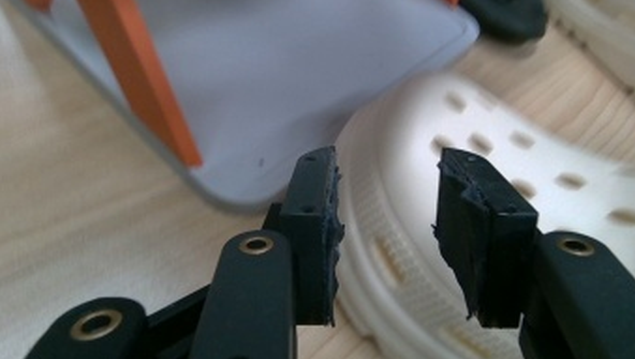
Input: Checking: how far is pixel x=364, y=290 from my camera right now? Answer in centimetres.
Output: I'd estimate 14.8 centimeters.
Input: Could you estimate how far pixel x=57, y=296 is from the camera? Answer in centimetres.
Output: Roughly 14.7 centimeters.
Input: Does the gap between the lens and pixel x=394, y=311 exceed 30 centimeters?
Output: No
